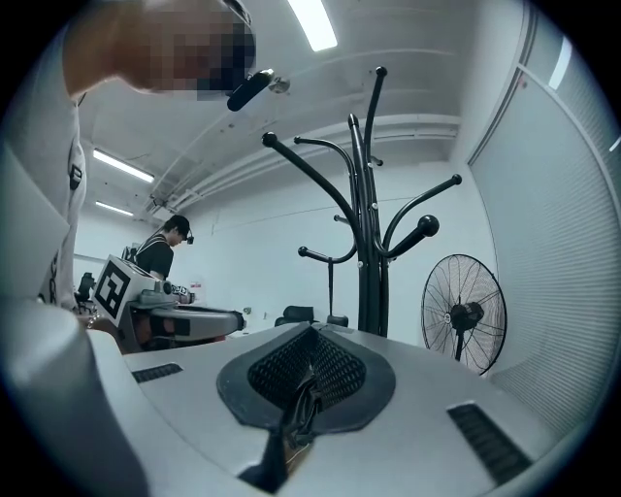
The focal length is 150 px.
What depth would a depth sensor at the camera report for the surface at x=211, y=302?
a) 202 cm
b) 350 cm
a
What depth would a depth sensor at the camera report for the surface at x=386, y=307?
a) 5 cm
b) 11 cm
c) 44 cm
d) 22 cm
d
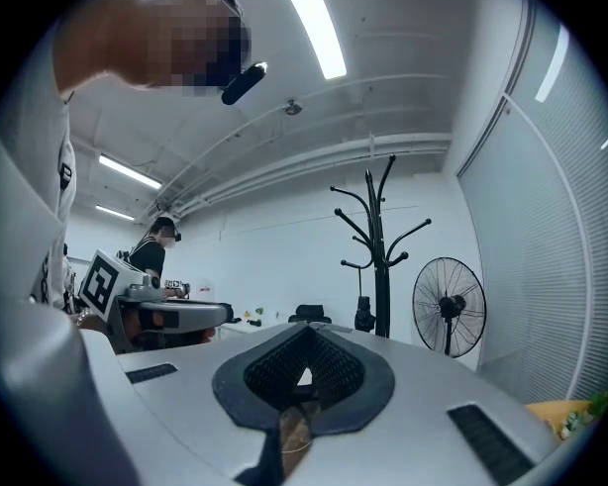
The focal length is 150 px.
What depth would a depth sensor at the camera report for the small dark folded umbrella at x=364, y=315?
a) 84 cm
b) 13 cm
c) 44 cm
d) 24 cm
c
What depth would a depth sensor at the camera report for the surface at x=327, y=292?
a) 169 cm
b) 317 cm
a
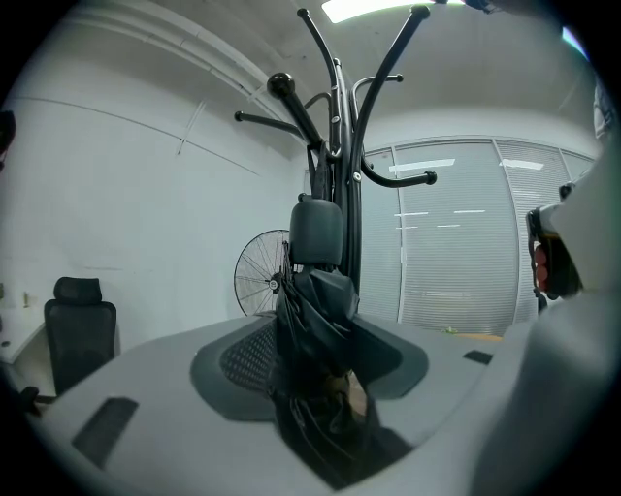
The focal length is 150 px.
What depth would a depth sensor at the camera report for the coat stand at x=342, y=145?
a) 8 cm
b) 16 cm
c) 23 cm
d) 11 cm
b
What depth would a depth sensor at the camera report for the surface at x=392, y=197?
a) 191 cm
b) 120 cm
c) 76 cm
b
